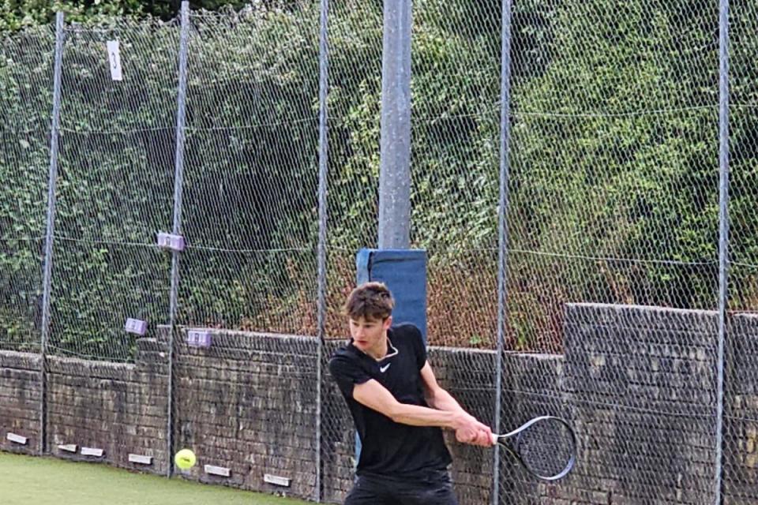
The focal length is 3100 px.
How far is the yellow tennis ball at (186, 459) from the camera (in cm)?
2271.9
